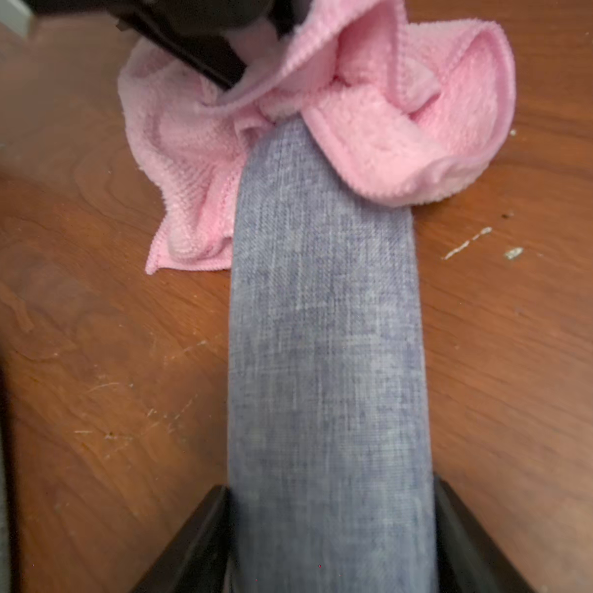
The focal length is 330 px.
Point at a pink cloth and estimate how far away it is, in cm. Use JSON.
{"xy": [402, 95], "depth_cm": 9.5}
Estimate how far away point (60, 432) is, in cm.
15.6
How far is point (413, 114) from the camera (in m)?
0.104
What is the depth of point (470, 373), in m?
0.108
